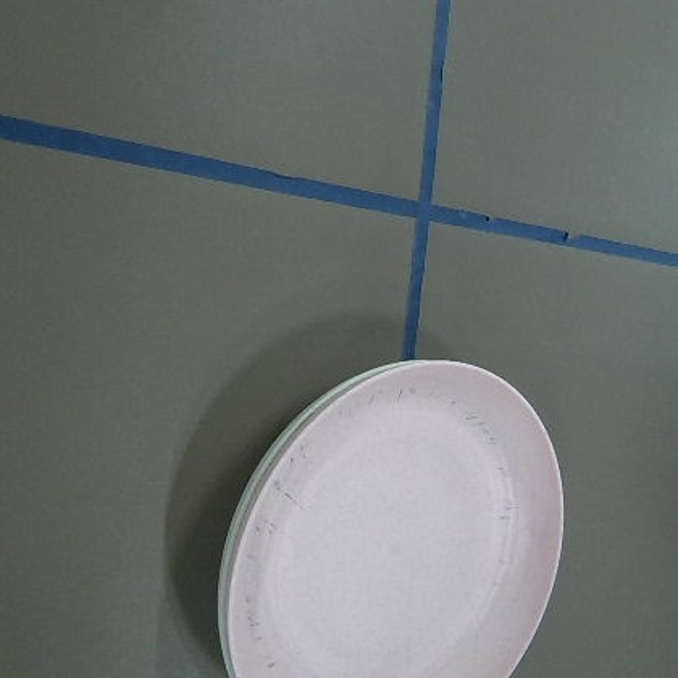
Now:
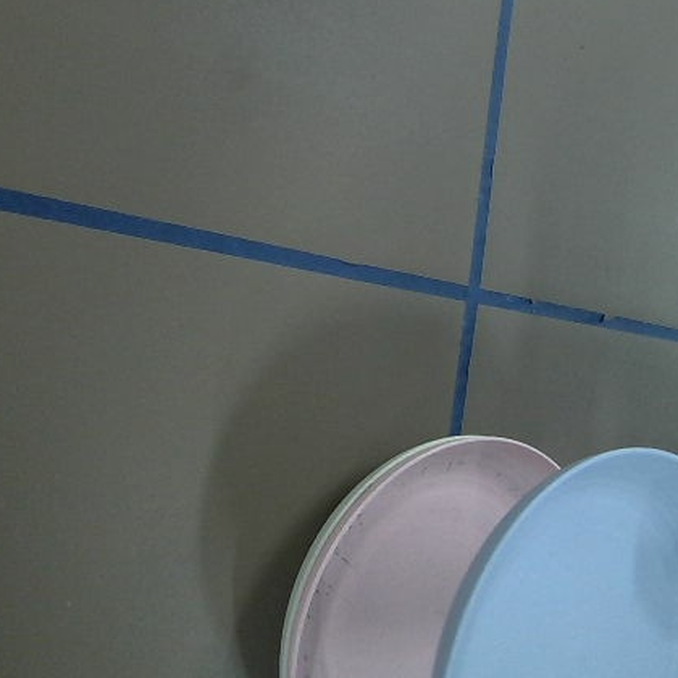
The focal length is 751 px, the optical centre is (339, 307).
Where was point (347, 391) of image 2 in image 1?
[286, 316]
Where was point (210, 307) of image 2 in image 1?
[124, 224]
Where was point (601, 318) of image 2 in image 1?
[564, 237]
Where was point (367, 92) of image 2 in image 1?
out of view
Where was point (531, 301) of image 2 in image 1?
[489, 217]
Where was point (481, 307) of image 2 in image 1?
[433, 225]
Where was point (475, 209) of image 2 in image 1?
[424, 116]
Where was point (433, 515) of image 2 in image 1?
[384, 446]
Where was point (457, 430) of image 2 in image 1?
[410, 354]
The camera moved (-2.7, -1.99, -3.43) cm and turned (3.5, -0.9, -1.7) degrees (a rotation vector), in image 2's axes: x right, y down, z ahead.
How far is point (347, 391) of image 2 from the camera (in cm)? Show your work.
Match in image 1: (286, 316)
Lens distortion: small
Corrected for the turn = (286, 316) rotated by (-3.5, 0.9, 1.7) degrees = (297, 361)
Disparity in x = 297 - 347 = -50 px
Pixels from centre = 297 - 339 = -42 px
Depth = (focal length × move right - pixels from centre × move ahead) / disparity = (751 × (-2.7) - (-42) × (-3.43)) / (-50) = (-2027.7 - 144.06) / (-50) = -2171.76 / (-50) = 43.4 cm
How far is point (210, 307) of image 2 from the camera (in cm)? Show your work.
Match in image 1: (124, 224)
Lens distortion: small
Corrected for the turn = (124, 224) rotated by (-3.5, 0.9, 1.7) degrees = (140, 264)
Disparity in x = 140 - 210 = -70 px
Pixels from centre = 140 - 339 = -199 px
Depth = (focal length × move right - pixels from centre × move ahead) / disparity = (751 × (-2.7) - (-199) × (-3.43)) / (-70) = (-2027.7 - 682.57) / (-70) = -2710.27 / (-70) = 38.7 cm
